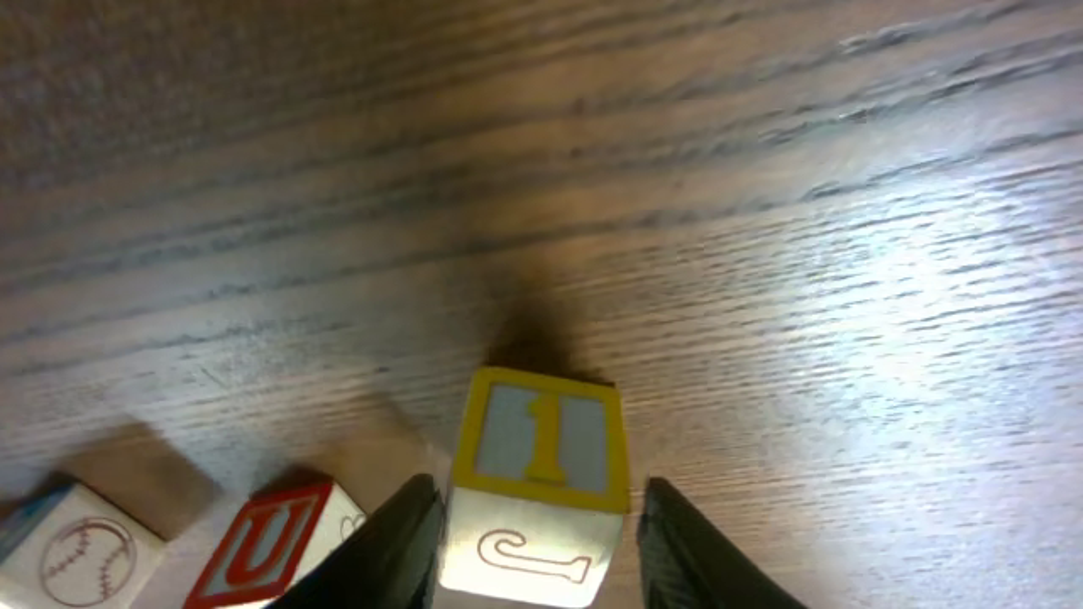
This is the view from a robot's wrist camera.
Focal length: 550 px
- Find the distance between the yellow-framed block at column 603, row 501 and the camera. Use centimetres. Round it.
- About 9 centimetres
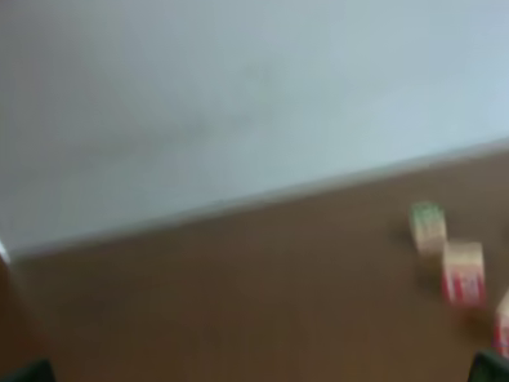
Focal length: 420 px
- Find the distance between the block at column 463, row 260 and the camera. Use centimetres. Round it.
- About 34 centimetres
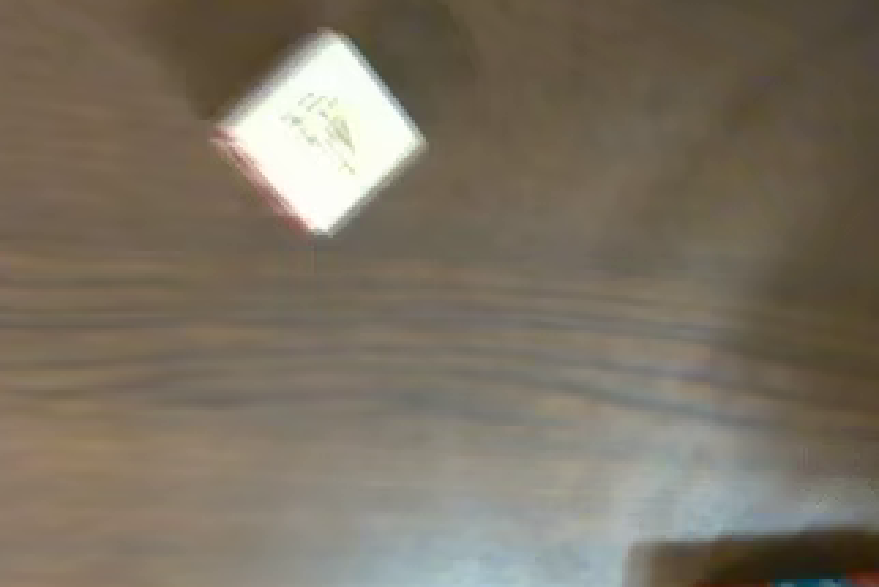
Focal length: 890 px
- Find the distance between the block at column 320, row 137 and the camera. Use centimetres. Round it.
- About 19 centimetres
